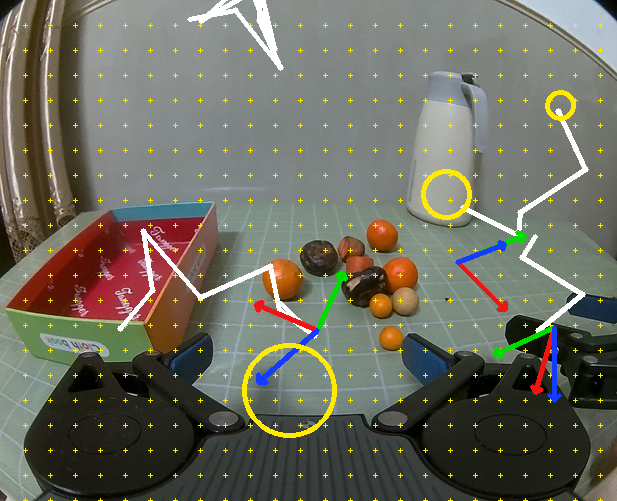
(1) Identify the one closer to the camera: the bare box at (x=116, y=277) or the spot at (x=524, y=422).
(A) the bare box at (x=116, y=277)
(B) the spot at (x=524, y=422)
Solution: (B)
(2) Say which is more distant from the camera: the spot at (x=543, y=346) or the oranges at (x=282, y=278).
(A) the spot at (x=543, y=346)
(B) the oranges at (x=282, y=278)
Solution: (B)
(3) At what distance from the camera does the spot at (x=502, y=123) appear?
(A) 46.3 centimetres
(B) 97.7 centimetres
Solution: (A)
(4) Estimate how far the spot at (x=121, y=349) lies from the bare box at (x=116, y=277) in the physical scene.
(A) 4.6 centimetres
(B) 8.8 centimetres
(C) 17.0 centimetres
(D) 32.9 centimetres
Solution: (C)
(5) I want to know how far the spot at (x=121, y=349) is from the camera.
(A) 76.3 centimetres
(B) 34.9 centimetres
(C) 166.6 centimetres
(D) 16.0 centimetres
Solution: (D)
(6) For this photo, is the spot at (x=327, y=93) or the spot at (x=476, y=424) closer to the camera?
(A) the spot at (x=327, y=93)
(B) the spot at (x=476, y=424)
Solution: (B)
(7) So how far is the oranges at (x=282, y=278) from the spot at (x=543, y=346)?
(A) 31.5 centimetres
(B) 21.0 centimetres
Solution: (B)
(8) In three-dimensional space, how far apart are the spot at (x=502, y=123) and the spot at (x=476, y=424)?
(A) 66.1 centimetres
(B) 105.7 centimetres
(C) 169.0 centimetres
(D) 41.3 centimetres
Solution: (A)
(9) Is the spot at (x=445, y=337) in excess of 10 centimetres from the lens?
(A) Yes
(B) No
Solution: (A)
